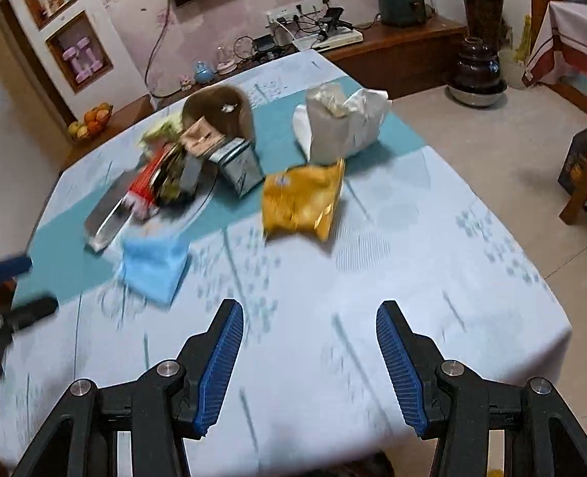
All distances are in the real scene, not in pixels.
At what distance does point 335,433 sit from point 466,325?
11.9cm

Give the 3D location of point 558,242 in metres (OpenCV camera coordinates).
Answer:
(0.983, 0.021, 0.848)

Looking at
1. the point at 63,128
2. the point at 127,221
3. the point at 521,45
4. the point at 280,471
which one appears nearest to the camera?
the point at 280,471

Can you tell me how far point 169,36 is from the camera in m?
1.360

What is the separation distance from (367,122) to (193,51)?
1639mm

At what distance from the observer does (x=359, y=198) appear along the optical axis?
0.968ft

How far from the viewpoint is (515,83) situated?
4.689 feet

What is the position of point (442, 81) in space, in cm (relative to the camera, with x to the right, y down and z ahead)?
(90.2, -95.5, 156.8)

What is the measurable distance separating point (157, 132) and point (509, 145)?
1.474 meters

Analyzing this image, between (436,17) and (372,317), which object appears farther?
(436,17)

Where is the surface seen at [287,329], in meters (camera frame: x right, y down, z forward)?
(-0.005, 0.071, 0.235)

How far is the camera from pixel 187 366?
79 mm

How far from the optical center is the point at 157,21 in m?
1.277

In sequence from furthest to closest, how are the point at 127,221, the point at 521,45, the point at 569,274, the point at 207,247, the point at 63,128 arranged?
1. the point at 63,128
2. the point at 521,45
3. the point at 569,274
4. the point at 127,221
5. the point at 207,247

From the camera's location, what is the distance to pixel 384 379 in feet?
0.629

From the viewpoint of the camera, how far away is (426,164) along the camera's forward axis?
298 mm

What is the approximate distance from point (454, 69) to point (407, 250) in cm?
172.3

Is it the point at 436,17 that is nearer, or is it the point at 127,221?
the point at 127,221

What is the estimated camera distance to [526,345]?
16.8 cm

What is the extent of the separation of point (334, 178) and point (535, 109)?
5.997ft

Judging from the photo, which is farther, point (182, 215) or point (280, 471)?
point (182, 215)

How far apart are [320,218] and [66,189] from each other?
0.611m

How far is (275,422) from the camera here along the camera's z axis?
19.3 cm
